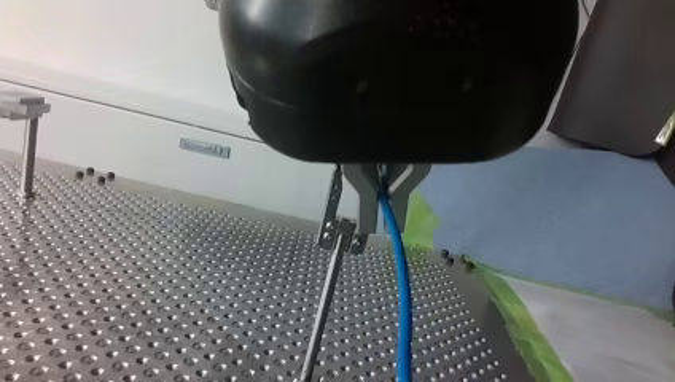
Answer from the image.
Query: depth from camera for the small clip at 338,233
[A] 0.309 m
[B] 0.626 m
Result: A
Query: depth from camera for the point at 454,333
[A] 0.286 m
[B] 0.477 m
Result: B
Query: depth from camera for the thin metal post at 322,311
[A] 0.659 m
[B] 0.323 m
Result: B
